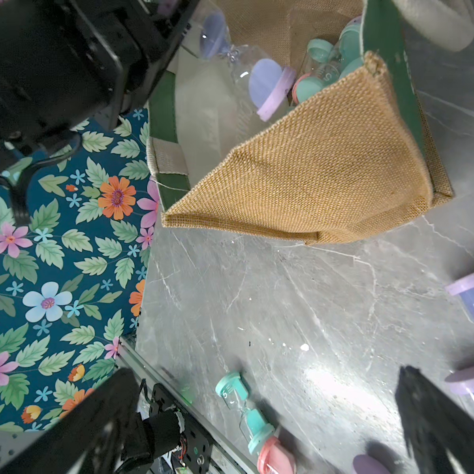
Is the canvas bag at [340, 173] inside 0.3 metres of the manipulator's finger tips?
Yes
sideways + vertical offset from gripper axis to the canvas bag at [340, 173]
0.060 metres to the right; 0.035 metres up
